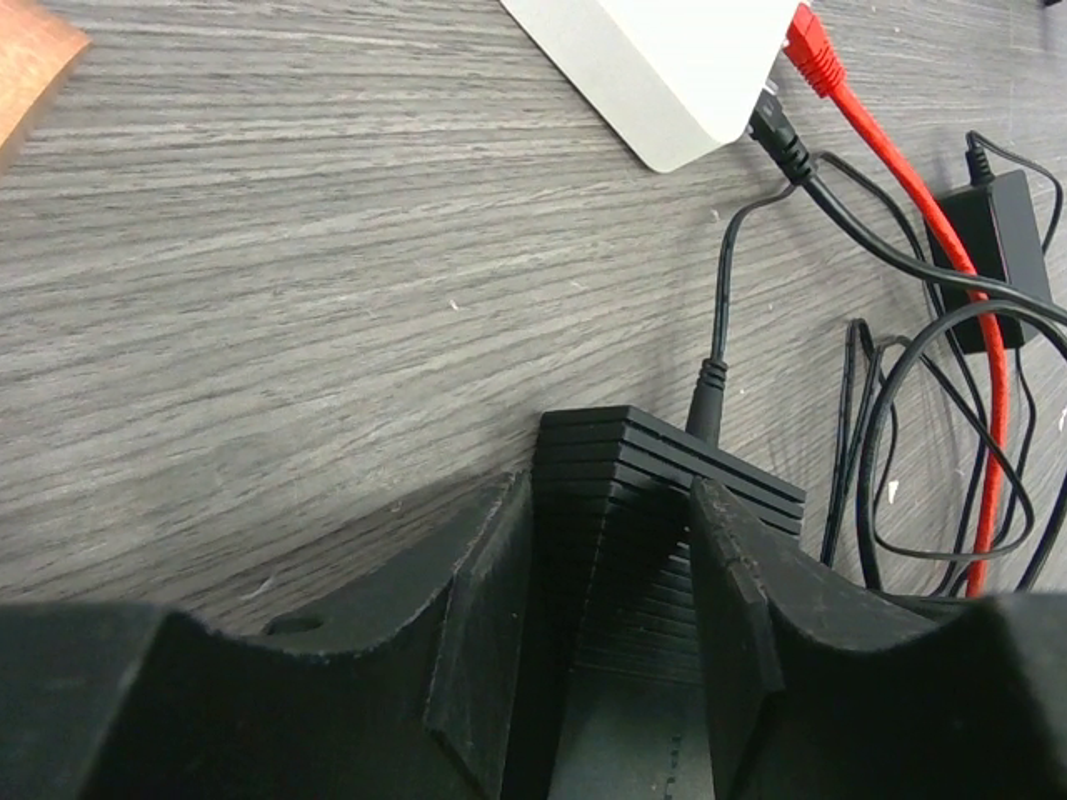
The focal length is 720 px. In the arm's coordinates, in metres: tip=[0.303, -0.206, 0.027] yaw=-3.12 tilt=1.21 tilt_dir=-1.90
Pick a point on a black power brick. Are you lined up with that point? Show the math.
Black power brick: pixel (991, 215)
Going straight down, the gripper lands at: (607, 490)
Error right in the picture: about 0.202 m
Error up in the picture: about 0.125 m
Picture right, in the arm's axes = (cos(yaw), sin(yaw)) = (cos(-3.12), sin(-3.12)) = (-1.000, -0.022)
Picture up, in the arm's axes = (-sin(yaw), cos(yaw)) = (0.022, -1.000)
Move = error right * picture right + error up * picture up = 0.202 * (-1.000, -0.022) + 0.125 * (0.022, -1.000) = (-0.199, -0.129) m
Goal = tip + move = (0.303, -0.206) + (-0.199, -0.129) = (0.104, -0.335) m
Distance to move = sqrt((-0.199)^2 + (-0.129)^2) = 0.237 m
Lined up (within 0.02 m)? 0.237 >= 0.02, so no
